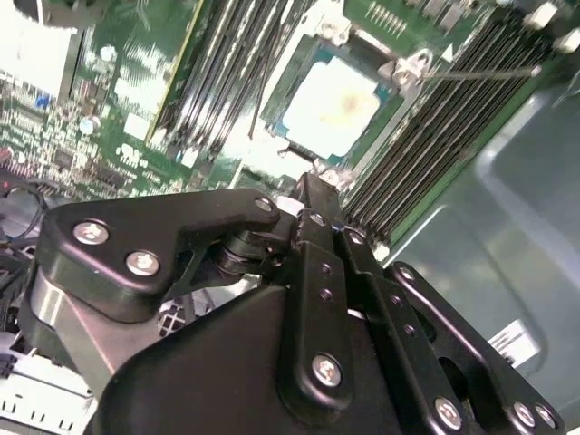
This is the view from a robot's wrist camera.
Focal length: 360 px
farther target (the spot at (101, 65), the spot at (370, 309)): the spot at (101, 65)
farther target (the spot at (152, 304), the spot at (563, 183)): the spot at (563, 183)
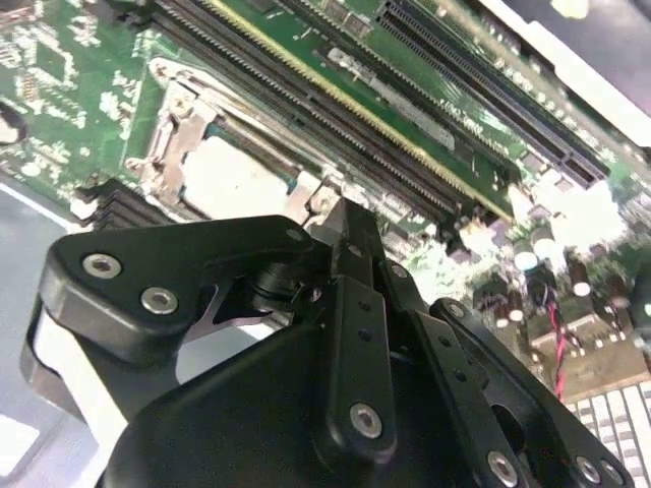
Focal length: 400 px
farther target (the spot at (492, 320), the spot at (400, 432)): the spot at (492, 320)
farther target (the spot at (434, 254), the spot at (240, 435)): the spot at (434, 254)
